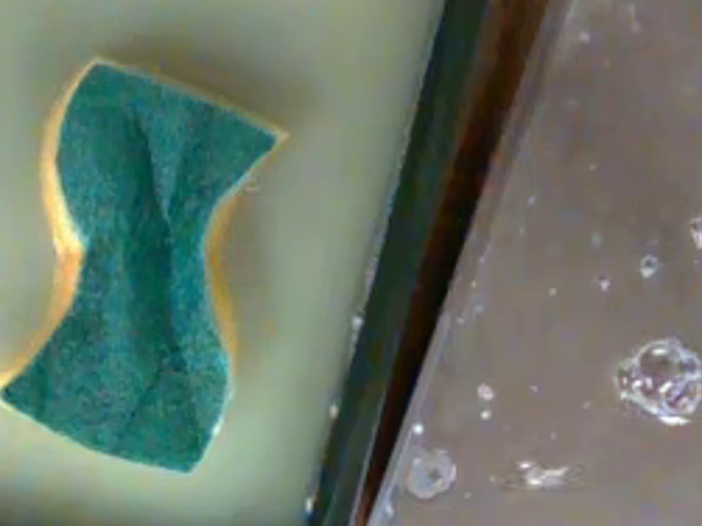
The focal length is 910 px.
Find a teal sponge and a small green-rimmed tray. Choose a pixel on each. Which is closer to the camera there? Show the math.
Teal sponge: pixel (138, 264), depth ≈ 28.8 cm
Small green-rimmed tray: pixel (462, 79), depth ≈ 31.9 cm
Depths: 28.8 < 31.9
Closer: teal sponge
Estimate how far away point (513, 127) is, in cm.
34.0
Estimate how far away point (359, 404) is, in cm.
31.5
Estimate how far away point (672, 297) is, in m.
0.353
